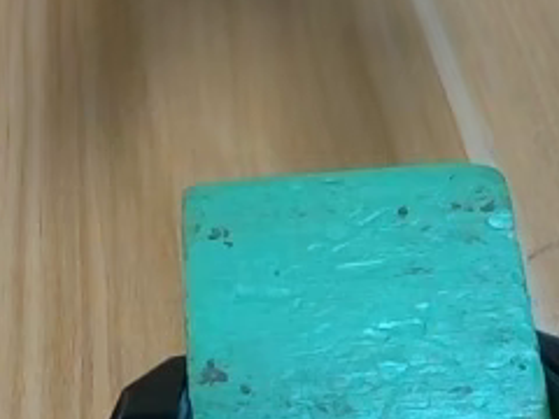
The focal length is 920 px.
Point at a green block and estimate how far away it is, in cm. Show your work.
Pixel: (364, 371)
Edges: (190, 368), (536, 342)
Apparent size = √((536 - 190)² + (368 - 342)²) = 347 px
True size ≈ 4.0 cm
Depth = focal length × true size / apparent size = 920 × 4.0 / 347 = 10.6 cm
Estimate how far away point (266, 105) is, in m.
0.272
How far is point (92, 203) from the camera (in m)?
0.262
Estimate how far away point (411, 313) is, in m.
0.107
